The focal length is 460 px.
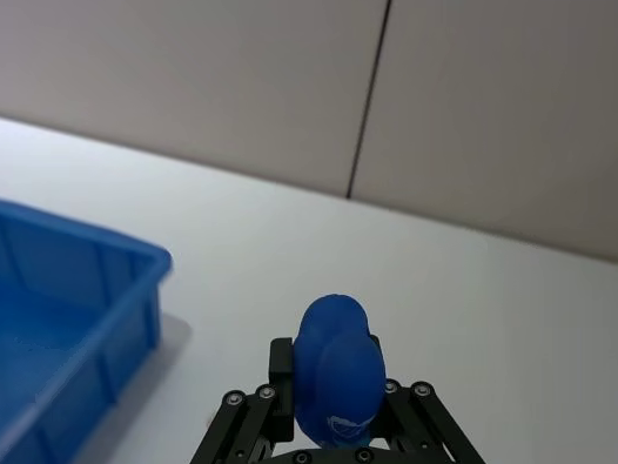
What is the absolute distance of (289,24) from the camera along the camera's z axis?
17.62 inches

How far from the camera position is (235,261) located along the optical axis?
41.8cm

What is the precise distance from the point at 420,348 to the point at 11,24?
0.560m

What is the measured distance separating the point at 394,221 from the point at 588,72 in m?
0.224

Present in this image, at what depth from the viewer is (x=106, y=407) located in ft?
0.912

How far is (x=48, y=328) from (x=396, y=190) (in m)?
0.362

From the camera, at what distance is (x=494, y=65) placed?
1.386ft

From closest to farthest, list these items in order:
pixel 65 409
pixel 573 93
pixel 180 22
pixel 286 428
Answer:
pixel 286 428 < pixel 65 409 < pixel 573 93 < pixel 180 22

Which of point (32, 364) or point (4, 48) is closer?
point (32, 364)

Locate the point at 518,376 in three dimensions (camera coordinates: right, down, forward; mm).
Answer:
(160, 111, 350)

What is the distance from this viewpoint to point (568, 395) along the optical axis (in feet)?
1.119

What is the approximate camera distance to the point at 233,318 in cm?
36.1

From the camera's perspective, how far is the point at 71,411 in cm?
23.9

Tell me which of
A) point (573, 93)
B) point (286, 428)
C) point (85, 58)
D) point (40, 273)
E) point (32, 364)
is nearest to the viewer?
point (286, 428)

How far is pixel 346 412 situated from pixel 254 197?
383mm

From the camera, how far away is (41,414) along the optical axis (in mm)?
207

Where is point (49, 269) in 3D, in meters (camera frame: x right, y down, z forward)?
(-0.185, 0.027, 0.329)

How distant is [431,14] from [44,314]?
1.318ft

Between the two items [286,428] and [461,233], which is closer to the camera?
[286,428]

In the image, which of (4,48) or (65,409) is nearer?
(65,409)

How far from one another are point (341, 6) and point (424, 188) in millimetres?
206

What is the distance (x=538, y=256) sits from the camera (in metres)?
0.482

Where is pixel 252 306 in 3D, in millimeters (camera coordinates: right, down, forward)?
(-46, 60, 375)
